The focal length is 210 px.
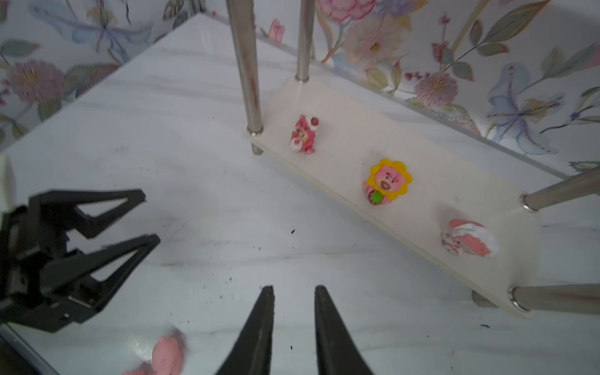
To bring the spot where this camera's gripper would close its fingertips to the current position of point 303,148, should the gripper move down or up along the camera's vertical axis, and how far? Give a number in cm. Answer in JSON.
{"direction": "up", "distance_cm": 9.5}

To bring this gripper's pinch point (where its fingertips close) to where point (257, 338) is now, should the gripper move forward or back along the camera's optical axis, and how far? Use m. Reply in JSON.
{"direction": "back", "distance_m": 0.030}

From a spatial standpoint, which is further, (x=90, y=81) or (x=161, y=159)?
(x=90, y=81)

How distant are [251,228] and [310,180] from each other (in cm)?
13.0

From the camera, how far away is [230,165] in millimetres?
419

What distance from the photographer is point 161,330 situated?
298 millimetres

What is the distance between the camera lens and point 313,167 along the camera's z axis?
1.163ft

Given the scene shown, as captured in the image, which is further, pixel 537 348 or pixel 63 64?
pixel 63 64

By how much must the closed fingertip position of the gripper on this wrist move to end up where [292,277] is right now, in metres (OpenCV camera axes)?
(0.002, 0.102, 0.246)

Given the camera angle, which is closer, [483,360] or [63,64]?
[483,360]

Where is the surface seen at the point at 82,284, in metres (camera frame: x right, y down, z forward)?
(-0.184, 0.088, 0.184)

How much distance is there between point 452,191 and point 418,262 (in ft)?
0.418

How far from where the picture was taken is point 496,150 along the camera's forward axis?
1.594ft

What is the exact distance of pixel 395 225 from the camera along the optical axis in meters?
0.321

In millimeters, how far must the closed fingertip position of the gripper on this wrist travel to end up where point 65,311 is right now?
214

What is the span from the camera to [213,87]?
50.7cm

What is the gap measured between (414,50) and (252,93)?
411 millimetres

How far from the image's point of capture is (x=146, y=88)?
1.601 feet

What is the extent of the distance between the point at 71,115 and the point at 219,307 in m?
0.487

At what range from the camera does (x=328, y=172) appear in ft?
1.159

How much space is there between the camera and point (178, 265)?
1.102ft

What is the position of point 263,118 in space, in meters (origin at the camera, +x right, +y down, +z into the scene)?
(-0.055, -0.103, 0.392)

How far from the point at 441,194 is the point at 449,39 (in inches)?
12.46

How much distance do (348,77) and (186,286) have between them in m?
0.589

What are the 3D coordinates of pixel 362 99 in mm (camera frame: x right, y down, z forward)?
(175, -183, 527)

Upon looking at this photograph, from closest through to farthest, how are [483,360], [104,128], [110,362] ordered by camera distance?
1. [110,362]
2. [483,360]
3. [104,128]

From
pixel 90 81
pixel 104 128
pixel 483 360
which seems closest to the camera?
pixel 483 360
